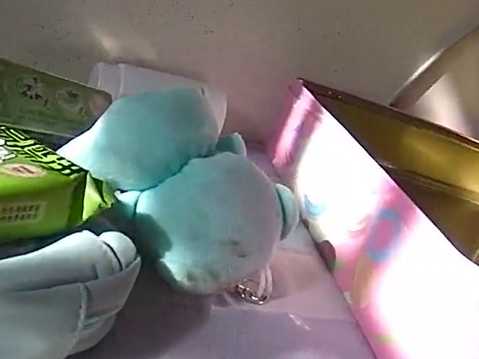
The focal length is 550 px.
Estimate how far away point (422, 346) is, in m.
0.251
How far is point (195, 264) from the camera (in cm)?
24.1
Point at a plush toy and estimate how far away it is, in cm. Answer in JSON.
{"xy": [199, 209], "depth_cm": 24.3}
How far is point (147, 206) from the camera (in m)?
0.245
